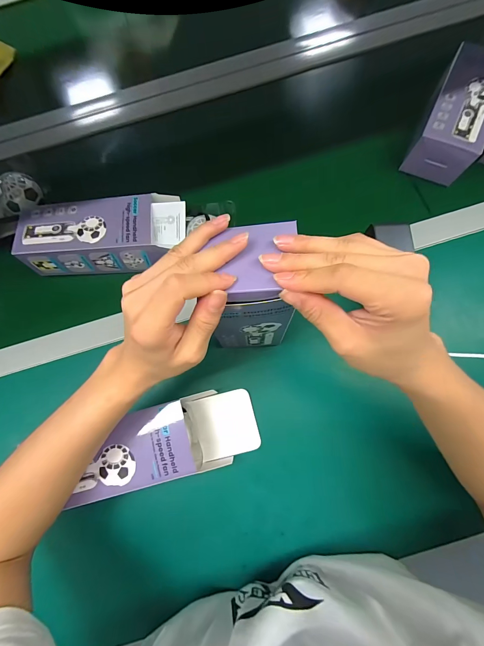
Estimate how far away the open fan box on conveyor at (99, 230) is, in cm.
42.1
